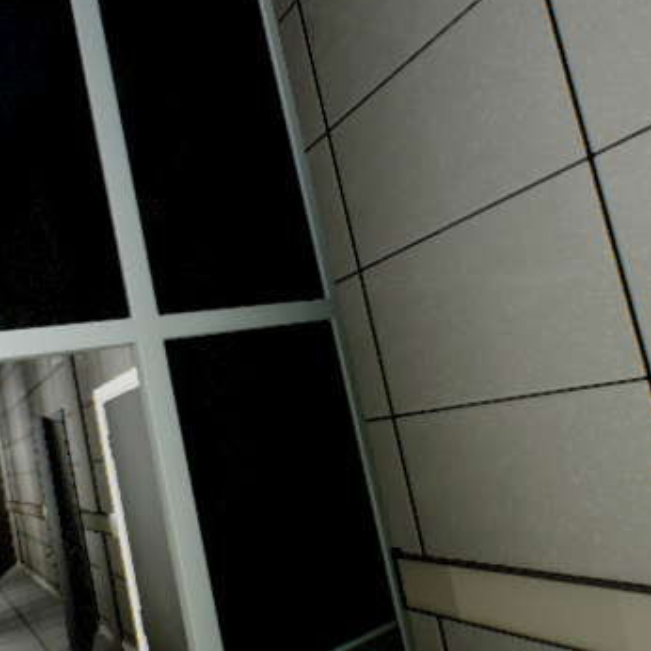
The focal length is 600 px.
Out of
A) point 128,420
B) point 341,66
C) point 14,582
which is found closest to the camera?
point 341,66

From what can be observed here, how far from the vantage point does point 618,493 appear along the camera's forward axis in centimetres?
138

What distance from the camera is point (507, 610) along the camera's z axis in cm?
159

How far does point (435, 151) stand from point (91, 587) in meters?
5.63

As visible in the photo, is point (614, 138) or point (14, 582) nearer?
point (614, 138)

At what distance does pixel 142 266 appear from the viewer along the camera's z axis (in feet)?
5.66

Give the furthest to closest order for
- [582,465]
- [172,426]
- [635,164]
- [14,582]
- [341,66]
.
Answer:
[14,582], [341,66], [172,426], [582,465], [635,164]

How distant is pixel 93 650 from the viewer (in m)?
5.09

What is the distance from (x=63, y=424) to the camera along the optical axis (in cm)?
583

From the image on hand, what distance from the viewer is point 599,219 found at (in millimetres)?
1355

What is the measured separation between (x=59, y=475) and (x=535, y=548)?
176 inches

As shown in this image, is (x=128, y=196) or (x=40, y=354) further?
(x=128, y=196)

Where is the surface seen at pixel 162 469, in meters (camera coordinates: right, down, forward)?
(-0.45, 0.40, 1.63)

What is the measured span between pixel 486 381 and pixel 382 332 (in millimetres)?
414

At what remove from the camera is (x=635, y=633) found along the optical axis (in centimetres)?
132

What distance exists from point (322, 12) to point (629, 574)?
6.06 ft

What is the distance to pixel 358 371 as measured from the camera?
2.06m

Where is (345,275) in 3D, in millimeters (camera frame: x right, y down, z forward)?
(60, -164, 2067)

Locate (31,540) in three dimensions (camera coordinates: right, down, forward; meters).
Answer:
(-4.49, 3.29, 8.74)

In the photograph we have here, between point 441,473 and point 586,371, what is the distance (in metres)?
0.57

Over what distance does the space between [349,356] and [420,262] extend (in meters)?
0.46

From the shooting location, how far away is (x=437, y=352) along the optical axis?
69.5 inches

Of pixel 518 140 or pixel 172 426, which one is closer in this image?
pixel 518 140
